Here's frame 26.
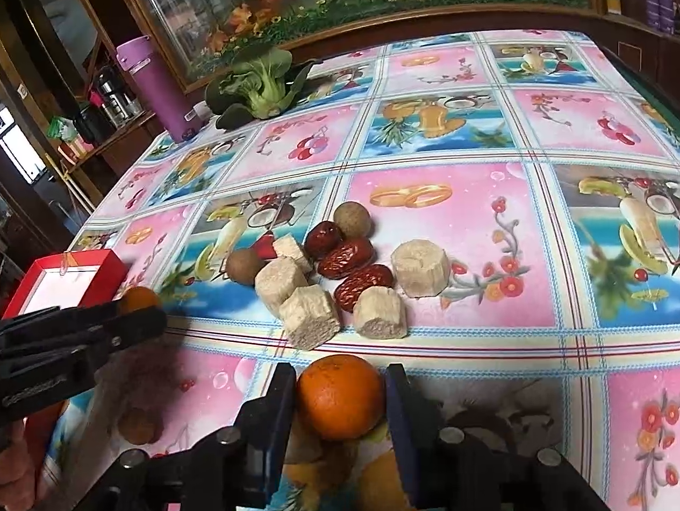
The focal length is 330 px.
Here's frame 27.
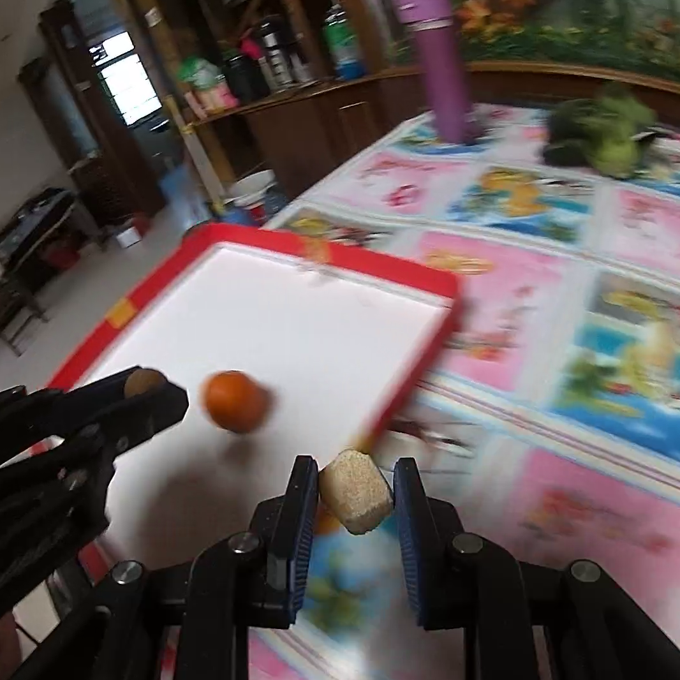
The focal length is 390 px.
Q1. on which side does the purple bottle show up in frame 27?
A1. right

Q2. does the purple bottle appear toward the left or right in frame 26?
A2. left

